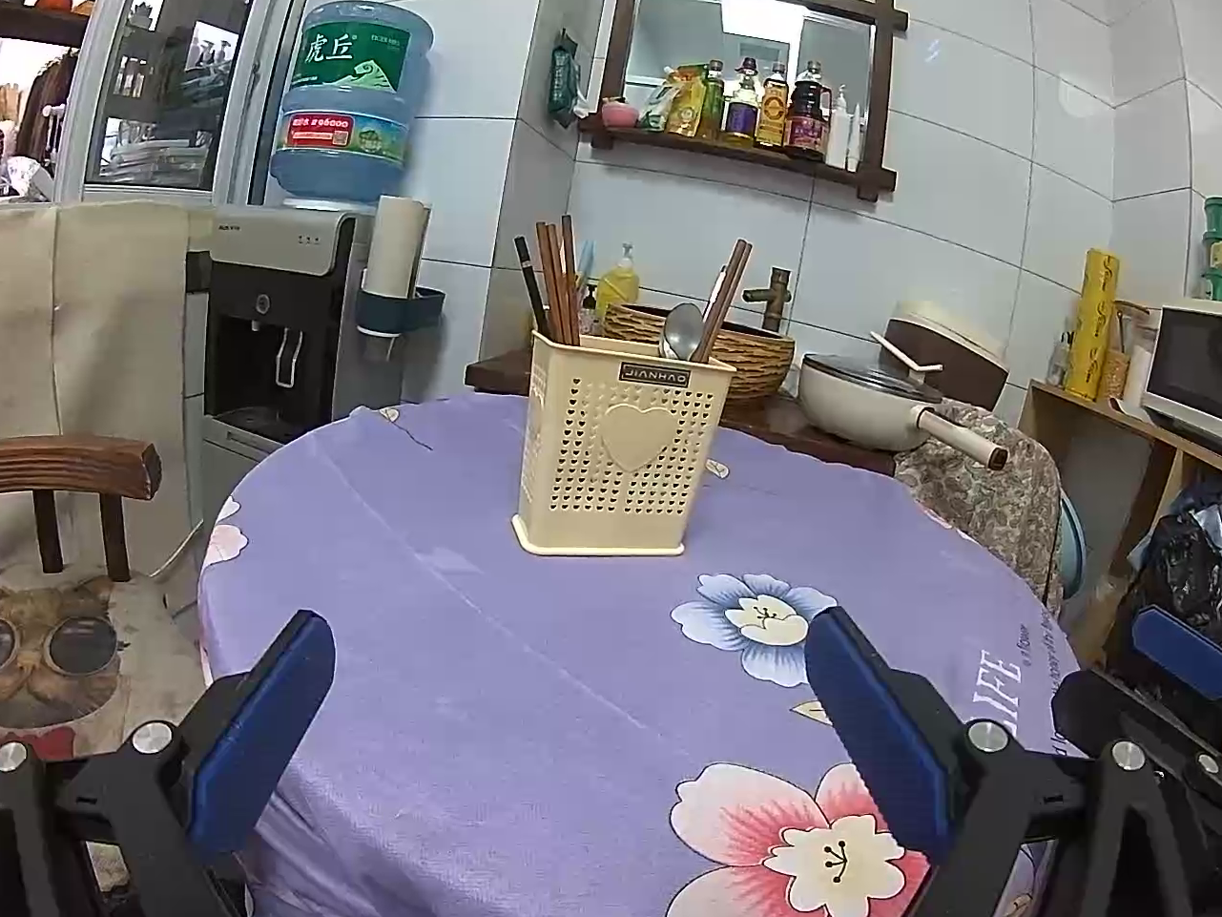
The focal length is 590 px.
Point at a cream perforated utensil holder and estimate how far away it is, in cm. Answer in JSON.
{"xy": [615, 448], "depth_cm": 41.2}
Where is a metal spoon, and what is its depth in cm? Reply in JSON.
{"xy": [679, 331], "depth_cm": 46.6}
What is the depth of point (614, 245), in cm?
139.6
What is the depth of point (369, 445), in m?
0.566
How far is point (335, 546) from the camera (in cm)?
37.9
